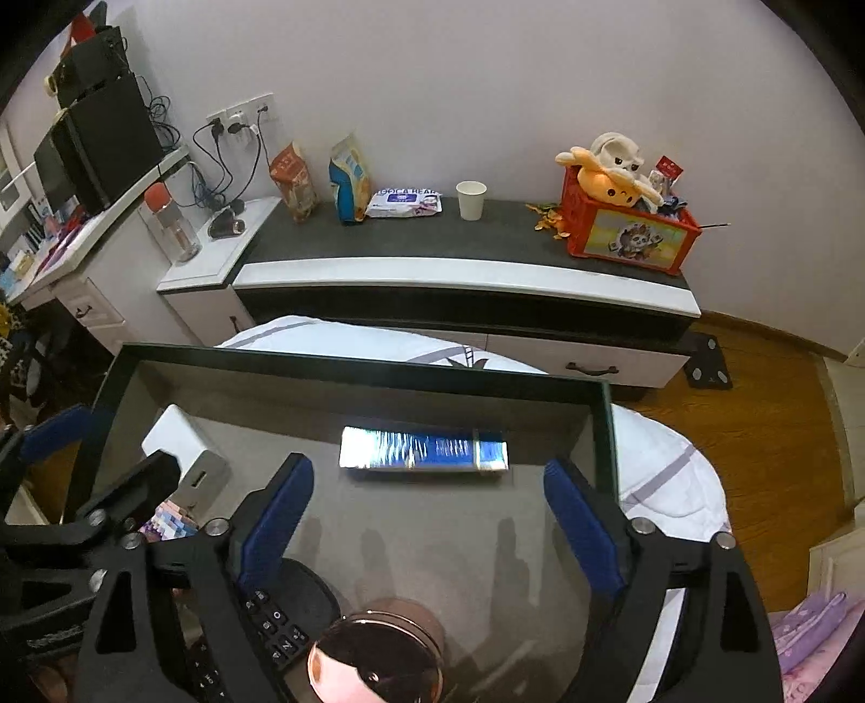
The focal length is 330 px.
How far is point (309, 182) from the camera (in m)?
0.81
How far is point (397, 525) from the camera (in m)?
0.15
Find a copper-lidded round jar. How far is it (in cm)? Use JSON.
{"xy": [379, 654], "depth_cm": 7.7}
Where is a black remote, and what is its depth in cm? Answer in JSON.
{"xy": [270, 622], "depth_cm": 10.7}
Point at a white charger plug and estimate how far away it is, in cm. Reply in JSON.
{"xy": [172, 438], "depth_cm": 15.2}
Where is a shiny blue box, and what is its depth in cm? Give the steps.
Pixel: (421, 448)
Edge pixels: (339, 448), (507, 455)
Size in the image = √((507 − 339)² + (455 − 448)²) = 168 px
Actual size ≈ 8.1 cm
Depth = focal length × actual size ÷ size in the image = 330 × 8.1 ÷ 168 = 15.9 cm
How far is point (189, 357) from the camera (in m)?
0.15
